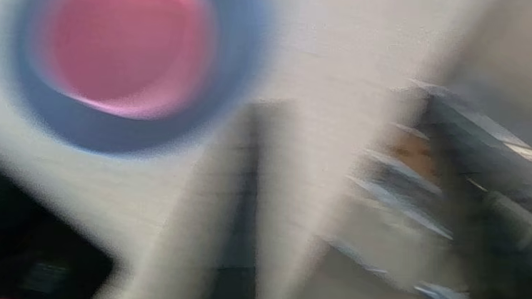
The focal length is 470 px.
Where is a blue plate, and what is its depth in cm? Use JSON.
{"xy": [61, 113], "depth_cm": 35.9}
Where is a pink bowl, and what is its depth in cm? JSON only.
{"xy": [126, 34], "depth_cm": 37.5}
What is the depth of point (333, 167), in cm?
35.4
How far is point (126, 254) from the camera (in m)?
0.34
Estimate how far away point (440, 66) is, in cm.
38.1
